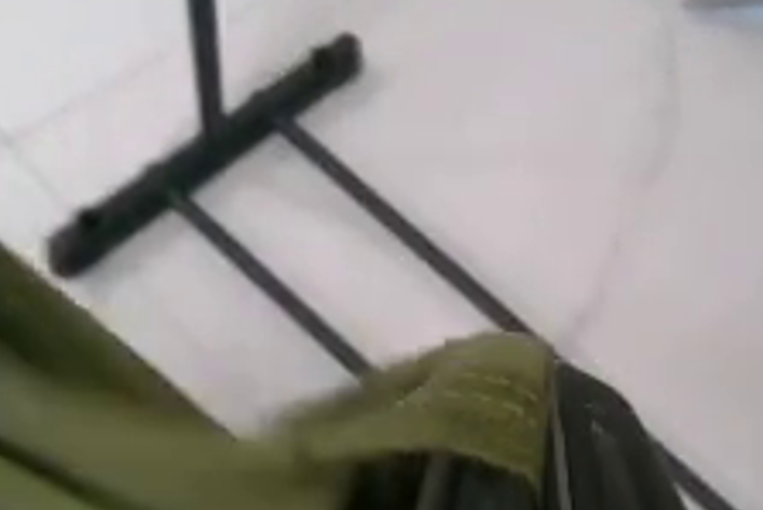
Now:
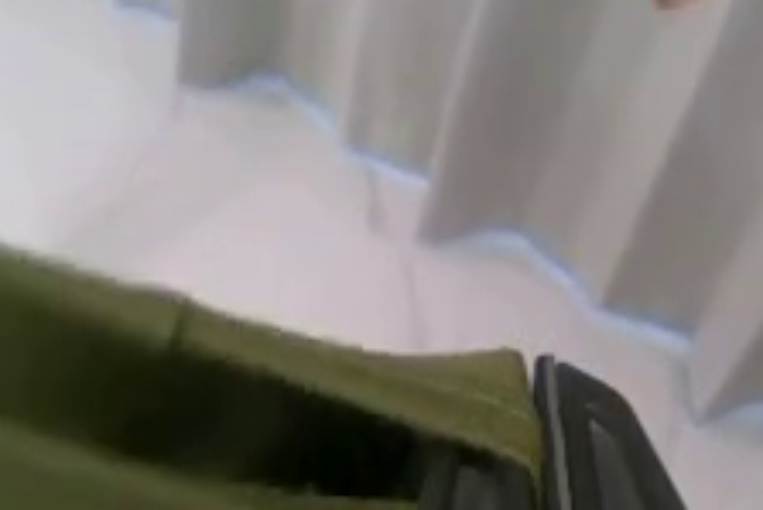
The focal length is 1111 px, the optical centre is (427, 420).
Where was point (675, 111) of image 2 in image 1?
out of view
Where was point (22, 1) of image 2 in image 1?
out of view
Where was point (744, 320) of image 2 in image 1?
out of view
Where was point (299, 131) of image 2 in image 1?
out of view
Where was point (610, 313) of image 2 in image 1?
out of view
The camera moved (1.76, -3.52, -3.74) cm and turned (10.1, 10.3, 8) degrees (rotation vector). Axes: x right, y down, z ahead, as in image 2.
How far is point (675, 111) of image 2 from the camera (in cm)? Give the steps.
Match in image 1: out of view, so can't triangulate
Depth by eye ≈ 120.4 cm
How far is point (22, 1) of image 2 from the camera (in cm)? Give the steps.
Match in image 1: out of view, so can't triangulate
Depth by eye ≈ 156.8 cm
